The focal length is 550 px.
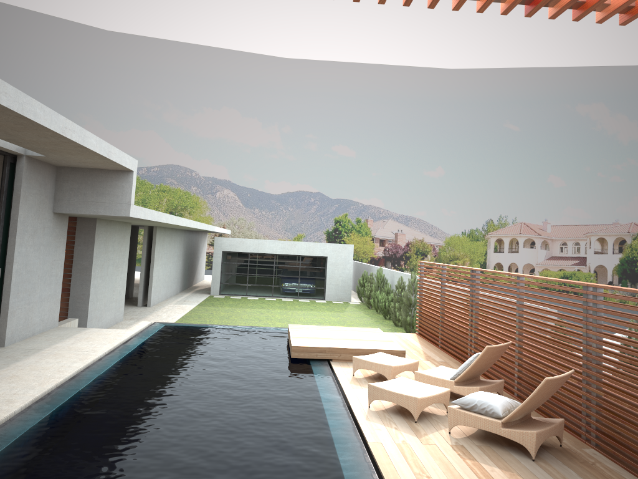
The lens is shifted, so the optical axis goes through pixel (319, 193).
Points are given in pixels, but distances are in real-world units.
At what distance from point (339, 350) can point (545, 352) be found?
3.64 meters

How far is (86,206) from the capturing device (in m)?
11.0

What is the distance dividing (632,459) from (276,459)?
11.2 ft

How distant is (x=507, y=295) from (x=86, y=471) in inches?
242

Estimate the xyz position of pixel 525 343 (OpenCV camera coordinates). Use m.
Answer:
(2.86, 2.08, 7.62)

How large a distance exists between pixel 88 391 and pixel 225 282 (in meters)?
19.8

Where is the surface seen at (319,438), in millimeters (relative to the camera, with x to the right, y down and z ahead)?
(10, 2560, 5762)

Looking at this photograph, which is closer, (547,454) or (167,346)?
(547,454)

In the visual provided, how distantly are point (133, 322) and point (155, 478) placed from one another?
12529mm

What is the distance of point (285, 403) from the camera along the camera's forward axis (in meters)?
6.93

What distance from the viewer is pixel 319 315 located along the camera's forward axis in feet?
68.3

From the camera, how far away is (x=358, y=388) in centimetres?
786

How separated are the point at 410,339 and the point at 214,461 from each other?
7.96 m

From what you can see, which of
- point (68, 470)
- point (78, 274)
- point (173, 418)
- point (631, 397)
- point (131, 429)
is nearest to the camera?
point (68, 470)

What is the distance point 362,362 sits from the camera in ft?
27.8

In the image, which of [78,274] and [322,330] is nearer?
[322,330]

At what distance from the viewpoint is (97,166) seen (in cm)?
1071

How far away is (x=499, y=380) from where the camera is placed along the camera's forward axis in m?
7.62

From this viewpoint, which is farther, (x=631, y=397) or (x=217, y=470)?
(x=631, y=397)

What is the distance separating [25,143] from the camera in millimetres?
8287

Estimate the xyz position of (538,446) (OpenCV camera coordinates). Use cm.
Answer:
(218, 251, 547)

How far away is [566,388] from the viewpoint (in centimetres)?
662

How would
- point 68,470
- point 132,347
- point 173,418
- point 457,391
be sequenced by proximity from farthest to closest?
point 132,347
point 457,391
point 173,418
point 68,470
